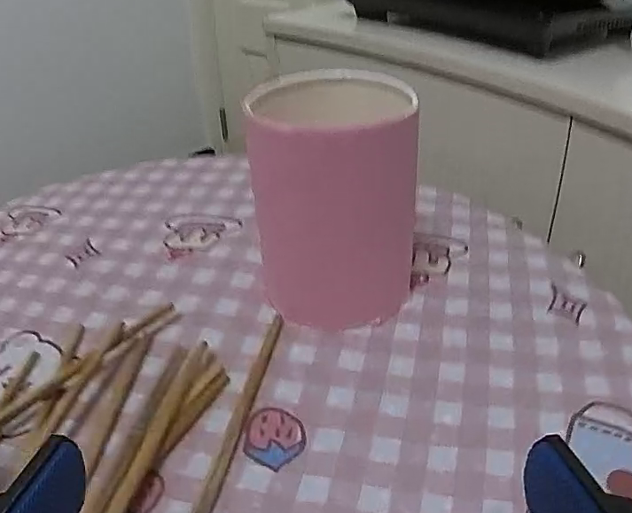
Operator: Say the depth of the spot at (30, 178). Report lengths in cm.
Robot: 148.7 cm
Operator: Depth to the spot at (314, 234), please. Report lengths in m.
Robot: 0.242 m
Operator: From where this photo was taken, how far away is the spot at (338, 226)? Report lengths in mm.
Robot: 239 mm
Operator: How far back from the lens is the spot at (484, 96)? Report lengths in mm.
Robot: 443 mm
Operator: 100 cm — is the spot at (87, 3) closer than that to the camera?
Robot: no
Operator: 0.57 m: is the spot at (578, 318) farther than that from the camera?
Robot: no
